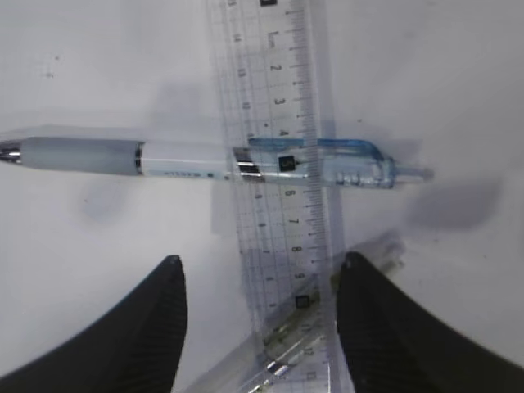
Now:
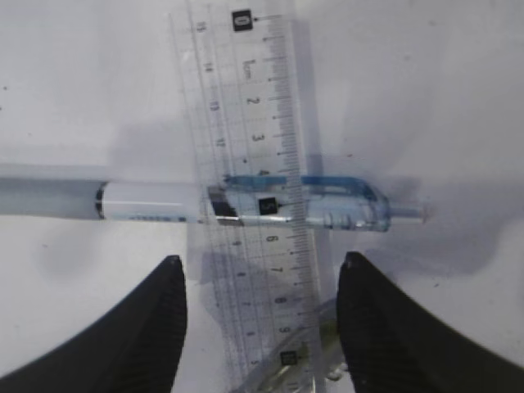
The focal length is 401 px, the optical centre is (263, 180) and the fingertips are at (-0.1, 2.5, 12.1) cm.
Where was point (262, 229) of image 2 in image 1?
[281, 185]
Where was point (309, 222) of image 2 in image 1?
[323, 178]
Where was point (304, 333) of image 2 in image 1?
[317, 279]
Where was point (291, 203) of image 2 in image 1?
[307, 161]
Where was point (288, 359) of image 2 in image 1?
[302, 303]
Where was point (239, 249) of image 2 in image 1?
[260, 202]
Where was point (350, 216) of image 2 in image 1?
[360, 174]
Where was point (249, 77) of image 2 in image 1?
[272, 46]
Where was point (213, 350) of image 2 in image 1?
[235, 295]
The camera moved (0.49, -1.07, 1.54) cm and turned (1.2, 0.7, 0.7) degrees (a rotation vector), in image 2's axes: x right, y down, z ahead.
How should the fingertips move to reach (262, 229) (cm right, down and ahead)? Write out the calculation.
In image 1: (281, 185)
Lens distortion: small
Without the rotation = (281, 185) rotated by (-1.2, -0.7, -0.7) degrees = (276, 193)
Parallax in y = 193 - 229 = -36 px
Pixels from centre = 193 - 180 = 13 px
Depth = (focal length × move down - pixels from centre × move ahead) / parallax = (401 × (-1.07) - 13 × 1.54) / (-36) = (-429.07 - 20.02) / (-36) = -449.09 / (-36) = 12.5 cm
Right of the camera = (x - centre x) × depth / focal length = (262 - 263) × 12.5 / 401 = 0.0 cm
Down from the camera = (y - centre y) × depth / focal length = (229 - 180) × 12.5 / 401 = 1.5 cm
From the fingertips = (right, down, depth) - fingertips = (0.0, 1.5, 12.5) - (-0.1, 2.5, 12.1) = (0.1, -1.0, 0.4) cm
Would closing now pinch that exact spot? maybe
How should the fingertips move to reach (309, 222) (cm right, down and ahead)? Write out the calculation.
In image 1: (323, 178)
Lens distortion: small
Without the rotation = (323, 178) rotated by (-1.2, -0.7, -0.7) degrees = (318, 186)
Parallax in y = 186 - 222 = -36 px
Pixels from centre = 186 - 180 = 6 px
Depth = (focal length × move down - pixels from centre × move ahead) / parallax = (401 × (-1.07) - 6 × 1.54) / (-36) = (-429.07 - 9.24) / (-36) = -438.31 / (-36) = 12.2 cm
Right of the camera = (x - centre x) × depth / focal length = (309 - 263) × 12.2 / 401 = 1.4 cm
Down from the camera = (y - centre y) × depth / focal length = (222 - 180) × 12.2 / 401 = 1.3 cm
From the fingertips = (right, down, depth) - fingertips = (1.4, 1.3, 12.2) - (-0.1, 2.5, 12.1) = (1.5, -1.2, 0.1) cm
Would closing now pinch that exact spot? maybe
